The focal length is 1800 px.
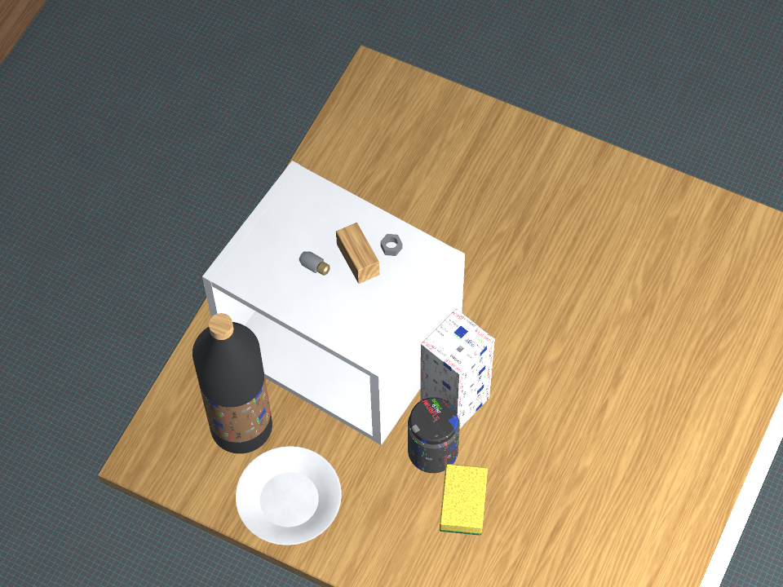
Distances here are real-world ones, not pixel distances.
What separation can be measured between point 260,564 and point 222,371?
0.859 meters

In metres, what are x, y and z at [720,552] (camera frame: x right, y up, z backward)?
(0.379, -0.298, -2.072)

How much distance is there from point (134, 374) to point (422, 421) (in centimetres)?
98.1

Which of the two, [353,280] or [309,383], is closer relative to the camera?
[353,280]

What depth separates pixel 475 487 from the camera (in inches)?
96.82

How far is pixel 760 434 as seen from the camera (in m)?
2.525

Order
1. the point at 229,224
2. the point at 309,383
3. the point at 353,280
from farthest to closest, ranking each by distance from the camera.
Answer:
the point at 229,224 → the point at 309,383 → the point at 353,280

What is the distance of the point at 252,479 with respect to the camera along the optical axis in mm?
2486

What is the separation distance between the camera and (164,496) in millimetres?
2490

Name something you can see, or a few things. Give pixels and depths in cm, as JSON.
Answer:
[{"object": "nut", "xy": [388, 240], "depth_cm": 241.7}, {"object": "bottle", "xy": [232, 385], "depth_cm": 232.5}]

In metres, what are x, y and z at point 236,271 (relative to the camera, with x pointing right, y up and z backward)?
(-0.206, 0.030, -2.404)

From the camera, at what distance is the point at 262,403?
2.429m

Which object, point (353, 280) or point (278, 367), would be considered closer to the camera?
point (353, 280)

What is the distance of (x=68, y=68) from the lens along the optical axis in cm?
357.9

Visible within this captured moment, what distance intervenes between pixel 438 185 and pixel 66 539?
3.098 ft

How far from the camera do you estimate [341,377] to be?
255.8 cm

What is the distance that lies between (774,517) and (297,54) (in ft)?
4.270

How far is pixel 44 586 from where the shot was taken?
3.068 meters
